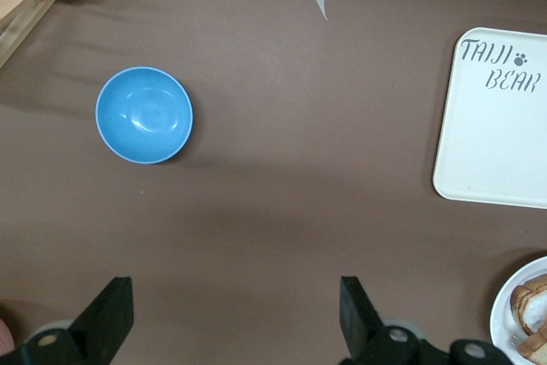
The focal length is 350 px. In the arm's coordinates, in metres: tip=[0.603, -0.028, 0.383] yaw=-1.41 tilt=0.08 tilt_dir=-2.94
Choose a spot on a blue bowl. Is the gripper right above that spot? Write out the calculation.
Blue bowl: at (143, 113)
Spot straight below the gripper: (252, 149)
Offset right in the picture ≈ -0.162 m
Offset up in the picture ≈ 0.061 m
Picture right, in the arm's axes = (cos(yaw), sin(yaw)) = (cos(-1.41), sin(-1.41)) = (0.160, -0.987)
Picture up, in the arm's axes = (-sin(yaw), cos(yaw)) = (0.987, 0.160)
Move = offset right · picture right + offset up · picture up = -0.162 · (0.160, -0.987) + 0.061 · (0.987, 0.160) = (0.034, 0.170) m
New position = tip + move = (0.603, -0.028) + (0.034, 0.170) = (0.637, 0.142) m
Distance to move = √(0.034² + 0.170²) = 0.173 m
Lined up (within 0.02 m)? 0.173 ≥ 0.02, so no
